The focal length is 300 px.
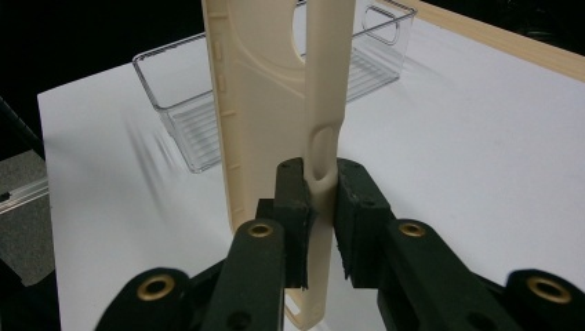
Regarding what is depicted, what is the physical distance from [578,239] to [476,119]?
0.13 meters

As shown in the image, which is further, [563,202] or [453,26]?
[453,26]

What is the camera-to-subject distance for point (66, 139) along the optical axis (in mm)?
314

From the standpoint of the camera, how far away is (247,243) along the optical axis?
6.5cm

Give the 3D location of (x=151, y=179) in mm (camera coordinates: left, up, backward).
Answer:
(126, -13, -267)

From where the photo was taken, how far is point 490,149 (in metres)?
0.26

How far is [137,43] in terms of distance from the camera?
682 millimetres

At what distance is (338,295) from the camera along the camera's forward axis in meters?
0.19

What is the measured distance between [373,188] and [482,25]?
49.6cm

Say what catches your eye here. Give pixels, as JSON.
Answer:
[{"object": "clear ribbed plastic tray", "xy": [188, 120]}]

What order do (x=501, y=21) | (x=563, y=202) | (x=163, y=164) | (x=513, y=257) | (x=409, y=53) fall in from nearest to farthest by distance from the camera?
(x=513, y=257) < (x=563, y=202) < (x=163, y=164) < (x=409, y=53) < (x=501, y=21)

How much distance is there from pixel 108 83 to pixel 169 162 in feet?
0.62

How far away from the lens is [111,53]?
0.66 metres

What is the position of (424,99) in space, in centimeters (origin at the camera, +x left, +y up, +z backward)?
(-13.7, 6.7, -31.0)

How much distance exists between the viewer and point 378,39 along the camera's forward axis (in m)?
0.34

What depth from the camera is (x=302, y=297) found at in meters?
0.10

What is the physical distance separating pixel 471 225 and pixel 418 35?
29.1cm

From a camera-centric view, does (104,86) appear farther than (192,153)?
Yes
